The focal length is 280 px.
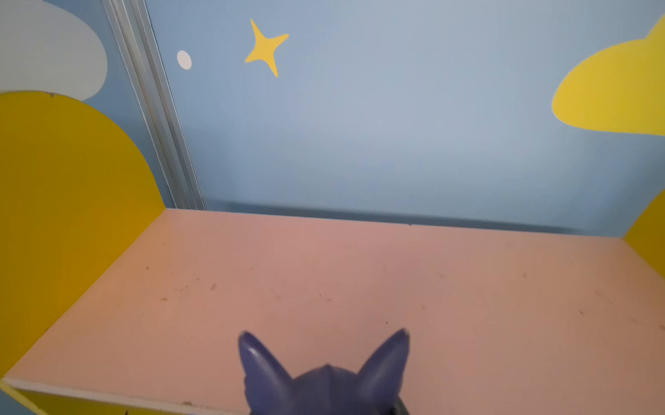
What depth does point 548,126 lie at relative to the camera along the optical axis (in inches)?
13.18

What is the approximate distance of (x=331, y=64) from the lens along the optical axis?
1.165 feet

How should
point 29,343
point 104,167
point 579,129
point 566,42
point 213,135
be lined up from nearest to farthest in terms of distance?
point 29,343, point 104,167, point 566,42, point 579,129, point 213,135

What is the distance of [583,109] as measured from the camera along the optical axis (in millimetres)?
321

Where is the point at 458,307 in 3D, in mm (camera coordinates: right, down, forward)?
(100, 75, 221)

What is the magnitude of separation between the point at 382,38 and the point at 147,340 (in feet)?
1.138

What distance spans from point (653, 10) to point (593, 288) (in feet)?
0.744

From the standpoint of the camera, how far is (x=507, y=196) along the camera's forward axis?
38.1 cm

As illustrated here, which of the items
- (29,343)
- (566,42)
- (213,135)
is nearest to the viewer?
(29,343)

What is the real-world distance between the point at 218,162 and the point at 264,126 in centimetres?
10.6

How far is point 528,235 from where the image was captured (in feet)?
0.985

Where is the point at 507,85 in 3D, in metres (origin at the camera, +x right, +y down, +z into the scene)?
(0.183, -0.116, 0.326)

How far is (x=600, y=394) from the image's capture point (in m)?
0.170

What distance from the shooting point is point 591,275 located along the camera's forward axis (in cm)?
25.7

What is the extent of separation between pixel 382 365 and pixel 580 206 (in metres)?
0.415

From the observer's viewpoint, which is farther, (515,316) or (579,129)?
(579,129)

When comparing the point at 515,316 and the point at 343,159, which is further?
the point at 343,159

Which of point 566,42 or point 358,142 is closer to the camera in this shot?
point 566,42

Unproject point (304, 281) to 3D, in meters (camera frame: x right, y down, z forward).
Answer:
(-0.025, 0.061, 0.239)

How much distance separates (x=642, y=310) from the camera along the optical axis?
0.226m

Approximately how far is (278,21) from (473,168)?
0.281 m

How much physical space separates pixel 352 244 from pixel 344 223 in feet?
0.111

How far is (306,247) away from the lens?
0.275m
